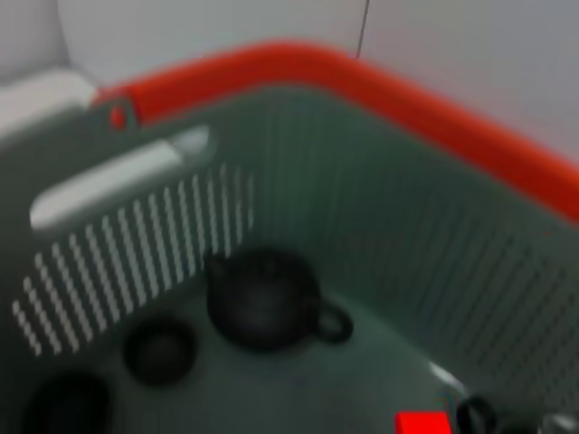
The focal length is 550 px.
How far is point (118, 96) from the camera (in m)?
0.276
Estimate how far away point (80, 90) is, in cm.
61.7
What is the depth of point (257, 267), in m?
0.380
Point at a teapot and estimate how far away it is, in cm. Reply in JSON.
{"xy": [263, 299], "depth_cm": 36.7}
